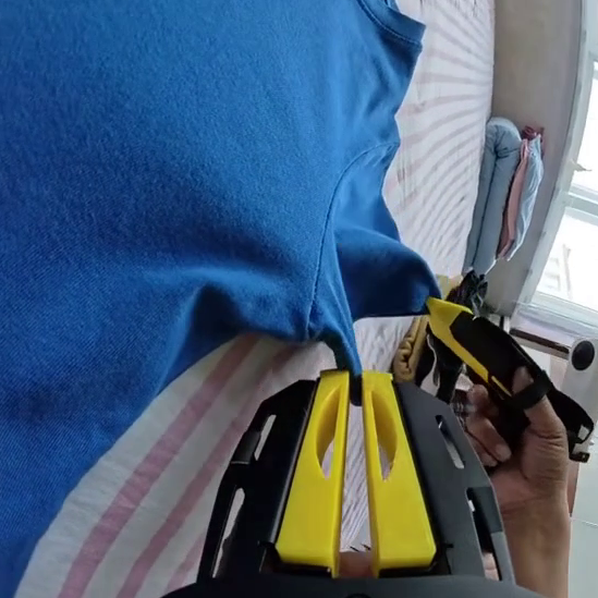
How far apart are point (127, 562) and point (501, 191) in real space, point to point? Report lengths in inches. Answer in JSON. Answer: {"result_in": 64.9}
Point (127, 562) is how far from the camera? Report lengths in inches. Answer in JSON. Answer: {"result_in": 5.0}
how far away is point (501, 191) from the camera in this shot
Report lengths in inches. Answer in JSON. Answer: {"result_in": 47.6}
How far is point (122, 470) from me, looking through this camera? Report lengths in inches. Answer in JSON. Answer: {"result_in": 5.1}
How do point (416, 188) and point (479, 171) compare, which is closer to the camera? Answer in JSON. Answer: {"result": "point (416, 188)"}
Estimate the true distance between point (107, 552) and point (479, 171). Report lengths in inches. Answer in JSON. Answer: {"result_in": 59.5}
